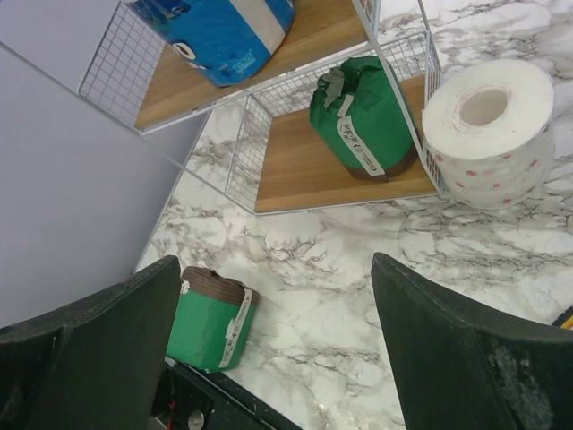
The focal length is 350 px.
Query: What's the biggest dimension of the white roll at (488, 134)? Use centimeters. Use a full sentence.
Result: At its longest, the white roll at (488, 134) measures roughly 15.3 centimeters.
